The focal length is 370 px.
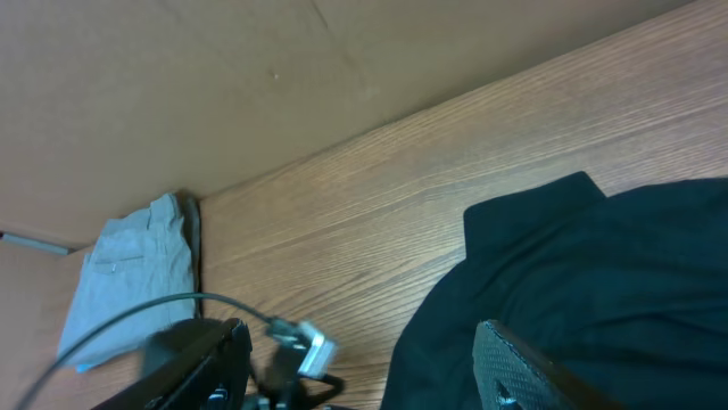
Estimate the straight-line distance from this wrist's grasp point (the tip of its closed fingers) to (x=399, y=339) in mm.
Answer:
417

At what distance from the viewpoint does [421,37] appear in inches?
19.99

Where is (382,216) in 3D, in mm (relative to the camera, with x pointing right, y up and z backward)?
(35, -21, -583)

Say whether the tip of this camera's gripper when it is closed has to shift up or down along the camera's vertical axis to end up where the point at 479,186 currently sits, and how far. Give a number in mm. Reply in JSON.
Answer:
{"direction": "up", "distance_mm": 60}

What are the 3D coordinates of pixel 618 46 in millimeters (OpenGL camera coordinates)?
(375, 228, -531)

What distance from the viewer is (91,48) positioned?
1.432 ft

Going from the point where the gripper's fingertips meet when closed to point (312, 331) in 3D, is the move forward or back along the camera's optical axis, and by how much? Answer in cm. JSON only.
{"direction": "forward", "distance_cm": 26.2}

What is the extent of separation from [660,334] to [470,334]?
187 mm

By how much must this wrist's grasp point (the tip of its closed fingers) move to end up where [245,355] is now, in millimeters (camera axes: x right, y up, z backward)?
(-30, -5, 0)

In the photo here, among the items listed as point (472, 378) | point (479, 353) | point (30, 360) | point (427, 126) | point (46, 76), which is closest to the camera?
point (479, 353)

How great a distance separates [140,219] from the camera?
0.72 m

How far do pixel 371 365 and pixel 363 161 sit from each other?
328 mm

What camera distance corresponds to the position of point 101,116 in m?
0.54

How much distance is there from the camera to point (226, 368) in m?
0.08

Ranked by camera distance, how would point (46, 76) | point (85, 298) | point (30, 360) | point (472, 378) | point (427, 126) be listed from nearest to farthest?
1. point (472, 378)
2. point (46, 76)
3. point (427, 126)
4. point (85, 298)
5. point (30, 360)

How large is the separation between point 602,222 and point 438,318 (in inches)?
8.90

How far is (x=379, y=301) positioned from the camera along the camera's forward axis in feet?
1.73

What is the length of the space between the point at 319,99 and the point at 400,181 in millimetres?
183

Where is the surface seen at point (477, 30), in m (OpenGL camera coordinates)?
(0.163, 0.243, -0.514)

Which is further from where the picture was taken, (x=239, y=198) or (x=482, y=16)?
(x=239, y=198)

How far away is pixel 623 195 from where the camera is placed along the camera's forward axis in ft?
1.44

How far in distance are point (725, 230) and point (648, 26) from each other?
0.32 m

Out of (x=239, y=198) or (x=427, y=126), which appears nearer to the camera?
(x=427, y=126)

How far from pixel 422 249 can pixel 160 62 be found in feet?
1.41

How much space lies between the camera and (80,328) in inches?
26.30

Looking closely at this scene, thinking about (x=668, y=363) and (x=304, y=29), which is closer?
(x=668, y=363)

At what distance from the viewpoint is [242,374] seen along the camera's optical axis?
3.62 inches
